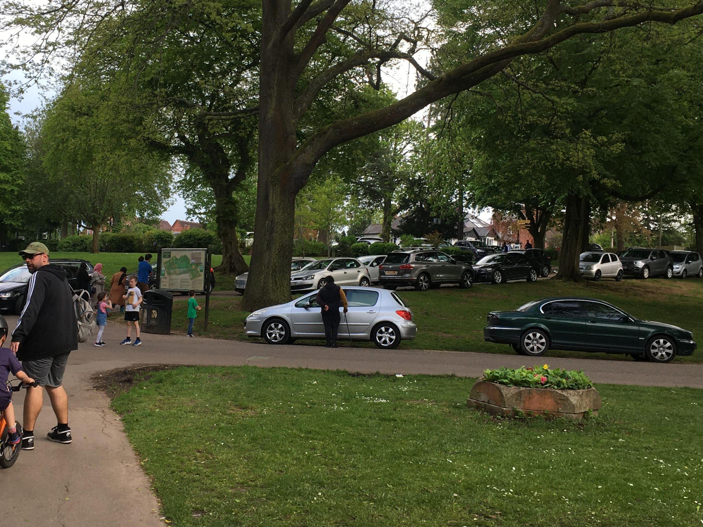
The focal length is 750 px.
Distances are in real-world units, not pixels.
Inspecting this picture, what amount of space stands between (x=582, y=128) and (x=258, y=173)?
15732mm

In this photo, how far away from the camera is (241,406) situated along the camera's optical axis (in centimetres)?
932

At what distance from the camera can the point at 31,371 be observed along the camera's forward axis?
6726 millimetres

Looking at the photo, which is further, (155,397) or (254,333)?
(254,333)

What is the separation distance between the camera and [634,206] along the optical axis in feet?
191

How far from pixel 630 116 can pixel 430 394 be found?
23.0 metres

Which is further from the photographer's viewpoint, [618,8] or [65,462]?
[618,8]

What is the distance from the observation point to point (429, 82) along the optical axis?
68.6ft

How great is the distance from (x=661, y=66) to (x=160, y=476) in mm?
30950

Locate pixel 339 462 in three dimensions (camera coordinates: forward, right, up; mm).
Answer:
(6625, -115, -1754)

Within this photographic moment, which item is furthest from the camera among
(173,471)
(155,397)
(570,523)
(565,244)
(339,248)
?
(339,248)

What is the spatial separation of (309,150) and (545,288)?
60.3ft

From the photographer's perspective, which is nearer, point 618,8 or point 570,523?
point 570,523

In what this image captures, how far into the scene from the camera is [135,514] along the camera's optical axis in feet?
17.5

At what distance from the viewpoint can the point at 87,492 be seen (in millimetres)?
5808

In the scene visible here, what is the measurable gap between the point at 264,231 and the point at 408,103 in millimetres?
5387

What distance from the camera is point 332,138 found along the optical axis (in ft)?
68.7

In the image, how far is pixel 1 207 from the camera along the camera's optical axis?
51.2 meters

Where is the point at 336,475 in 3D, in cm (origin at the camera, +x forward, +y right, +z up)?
(625, -13, -175)

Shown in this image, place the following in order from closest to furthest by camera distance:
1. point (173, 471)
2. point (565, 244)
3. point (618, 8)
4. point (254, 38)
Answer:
point (173, 471) < point (618, 8) < point (254, 38) < point (565, 244)

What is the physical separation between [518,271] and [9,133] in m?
37.6

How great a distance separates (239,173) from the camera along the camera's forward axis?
35.6 m

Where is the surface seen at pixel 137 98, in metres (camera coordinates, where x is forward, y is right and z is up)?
(23.41, -6.88, 5.29)
